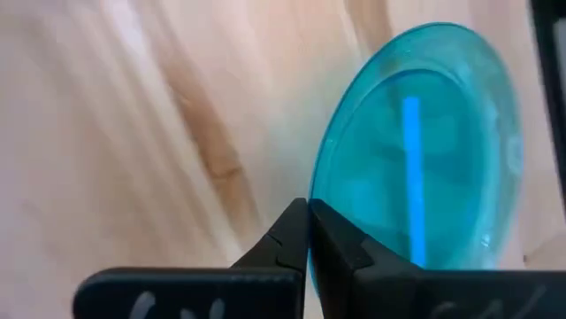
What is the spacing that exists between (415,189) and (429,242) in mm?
36

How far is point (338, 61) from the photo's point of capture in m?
0.15

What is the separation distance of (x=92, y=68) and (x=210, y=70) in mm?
45

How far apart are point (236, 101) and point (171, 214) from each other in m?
0.06

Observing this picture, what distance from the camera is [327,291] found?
0.08 metres

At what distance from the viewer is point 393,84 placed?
0.473 feet

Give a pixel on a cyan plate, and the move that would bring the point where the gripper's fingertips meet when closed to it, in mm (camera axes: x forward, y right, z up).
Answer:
(416,143), offset (47, 62, 29)

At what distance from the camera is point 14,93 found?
10.4cm

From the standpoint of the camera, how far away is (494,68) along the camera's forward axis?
177 mm

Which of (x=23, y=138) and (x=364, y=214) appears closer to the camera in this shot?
(x=23, y=138)

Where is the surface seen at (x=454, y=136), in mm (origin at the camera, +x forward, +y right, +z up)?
(165, 98, 14)

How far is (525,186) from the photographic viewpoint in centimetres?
21.0

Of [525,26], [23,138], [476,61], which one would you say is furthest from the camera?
[525,26]

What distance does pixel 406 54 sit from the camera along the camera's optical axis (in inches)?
5.66

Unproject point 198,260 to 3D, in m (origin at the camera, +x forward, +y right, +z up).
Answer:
(0.132, -0.040, -0.045)

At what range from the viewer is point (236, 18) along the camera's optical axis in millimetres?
129

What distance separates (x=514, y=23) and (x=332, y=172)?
0.17 metres

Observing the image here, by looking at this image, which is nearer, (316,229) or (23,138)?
(316,229)
